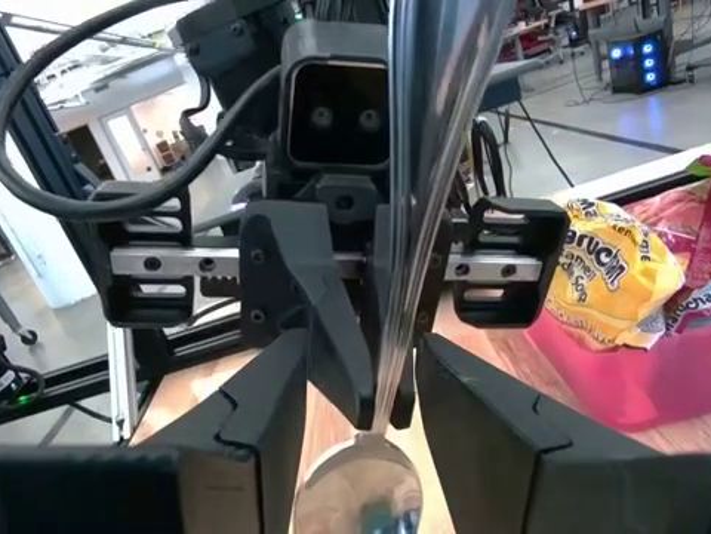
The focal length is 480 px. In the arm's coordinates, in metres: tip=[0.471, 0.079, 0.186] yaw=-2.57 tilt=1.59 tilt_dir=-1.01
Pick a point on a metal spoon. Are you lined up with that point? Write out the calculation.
Metal spoon: pixel (359, 496)
Going straight down, the gripper lands at: (380, 390)
Error right in the image: about -0.015 m
Error up in the image: about 0.003 m
Image right, in the arm's axes = (cos(yaw), sin(yaw)) = (cos(-2.57), sin(-2.57)) = (-0.841, -0.541)
Image up, in the arm's axes = (-sin(yaw), cos(yaw)) = (0.541, -0.841)
Move = error right * image right + error up * image up = -0.015 * (-0.841, -0.541) + 0.003 * (0.541, -0.841) = (0.014, 0.006) m
New position = tip + move = (0.471, 0.079) + (0.014, 0.006) = (0.485, 0.085) m
Distance to move = sqrt(0.014^2 + 0.006^2) = 0.015 m
Lined up (within 0.02 m)? 0.015 < 0.02, so yes
